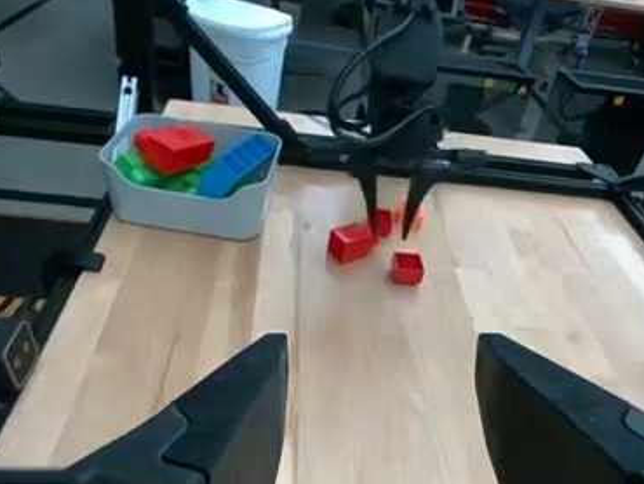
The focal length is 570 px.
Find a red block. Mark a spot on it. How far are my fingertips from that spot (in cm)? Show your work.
Where the fingertips would meet: at (382, 352), depth ≈ 10.9 cm
Red block: at (176, 147), depth ≈ 65.3 cm
Forward = object depth − fingertip depth = 65.3 − 10.9 = 54.4 cm
Right of the fingertips ≈ -18.5 cm
Down from the fingertips ≈ -14.4 cm
Straight-line distance = √(forward² + right² + down²) = √(54.4² + (-18.5)² + (-14.4)²) = 59.2 cm
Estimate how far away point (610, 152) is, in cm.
261.4
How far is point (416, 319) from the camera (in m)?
0.602
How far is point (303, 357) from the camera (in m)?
0.539
